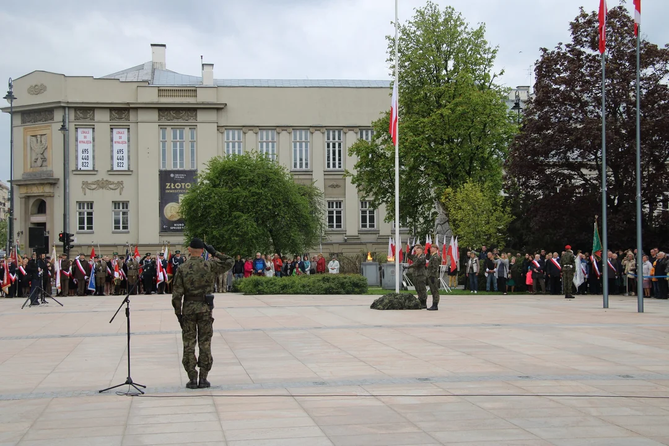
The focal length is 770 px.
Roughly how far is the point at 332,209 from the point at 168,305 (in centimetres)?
3832

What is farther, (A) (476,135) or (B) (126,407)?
(A) (476,135)

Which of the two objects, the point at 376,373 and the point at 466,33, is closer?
the point at 376,373

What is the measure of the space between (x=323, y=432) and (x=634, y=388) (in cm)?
442

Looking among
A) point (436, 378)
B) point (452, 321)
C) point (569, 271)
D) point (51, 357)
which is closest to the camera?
point (436, 378)

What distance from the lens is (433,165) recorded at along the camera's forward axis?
143 feet

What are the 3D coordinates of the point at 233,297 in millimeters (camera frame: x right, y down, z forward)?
(-3823, 2817, 29109)

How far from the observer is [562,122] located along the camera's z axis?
36719 mm

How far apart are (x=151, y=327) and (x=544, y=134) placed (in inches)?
998

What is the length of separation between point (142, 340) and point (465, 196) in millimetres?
25951

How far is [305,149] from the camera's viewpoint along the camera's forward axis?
62312mm

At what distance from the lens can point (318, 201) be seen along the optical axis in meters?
58.9

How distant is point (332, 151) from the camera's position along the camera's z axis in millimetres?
62656

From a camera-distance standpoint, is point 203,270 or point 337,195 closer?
point 203,270

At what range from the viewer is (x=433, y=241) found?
47781mm

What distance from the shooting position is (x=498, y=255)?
34219 millimetres

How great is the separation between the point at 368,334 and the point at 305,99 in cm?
4789

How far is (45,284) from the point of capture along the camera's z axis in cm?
3038

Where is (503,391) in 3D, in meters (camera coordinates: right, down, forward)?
(2.05, 2.04, 9.34)

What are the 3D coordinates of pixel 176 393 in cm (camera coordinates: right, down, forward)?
(-195, 209, 950)

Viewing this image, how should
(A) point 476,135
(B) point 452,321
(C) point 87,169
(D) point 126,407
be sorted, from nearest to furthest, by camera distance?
(D) point 126,407
(B) point 452,321
(A) point 476,135
(C) point 87,169

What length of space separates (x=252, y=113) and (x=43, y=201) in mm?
18279

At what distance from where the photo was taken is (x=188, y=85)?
206 ft
